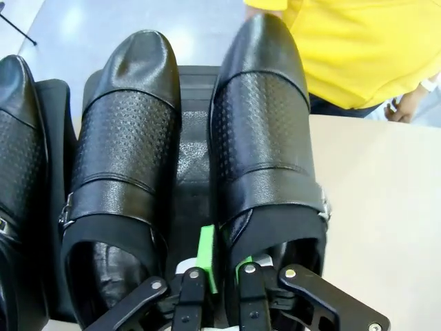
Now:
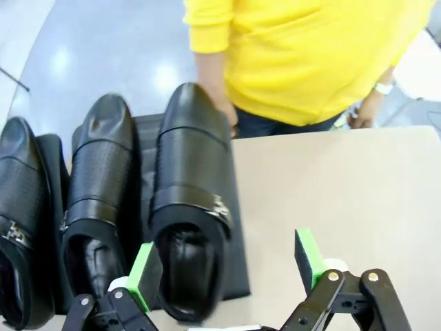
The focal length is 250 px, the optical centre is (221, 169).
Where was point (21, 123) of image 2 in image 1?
[17, 61]
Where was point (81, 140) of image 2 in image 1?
[99, 89]
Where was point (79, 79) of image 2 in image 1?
[91, 36]
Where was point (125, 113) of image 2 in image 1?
[167, 56]
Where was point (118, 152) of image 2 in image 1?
[157, 109]
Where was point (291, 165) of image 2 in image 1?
[341, 153]
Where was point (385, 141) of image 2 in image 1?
[427, 140]
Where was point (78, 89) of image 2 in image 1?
[89, 46]
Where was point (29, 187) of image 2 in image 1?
[19, 151]
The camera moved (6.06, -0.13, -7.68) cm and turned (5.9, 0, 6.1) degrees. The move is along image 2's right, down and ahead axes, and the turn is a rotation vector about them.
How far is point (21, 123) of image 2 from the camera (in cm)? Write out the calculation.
Same point in image 1: (17, 61)
Lens distortion: too large to triangulate
Depth by eye ≈ 25.2 cm
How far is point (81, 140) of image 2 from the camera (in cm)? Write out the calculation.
Same point in image 1: (99, 89)
Lens distortion: too large to triangulate
Depth by eye ≈ 25.4 cm
